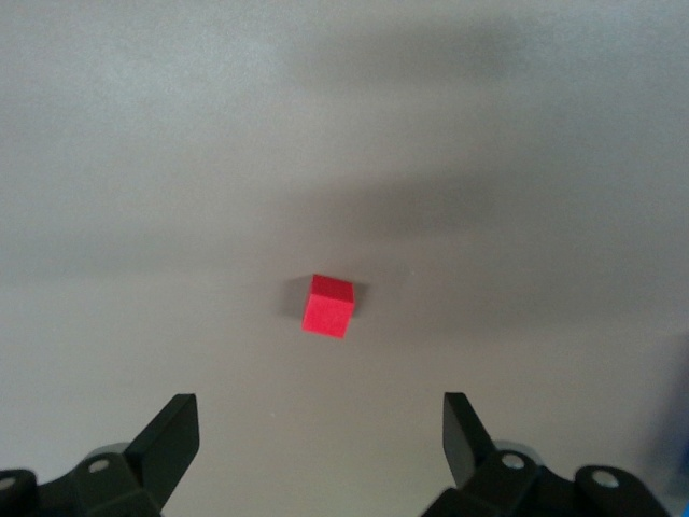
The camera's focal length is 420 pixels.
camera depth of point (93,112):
28.8 cm
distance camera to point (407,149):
30.6 cm
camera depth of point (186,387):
39.8 cm
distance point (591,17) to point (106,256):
39.3 cm
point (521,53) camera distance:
27.8 cm
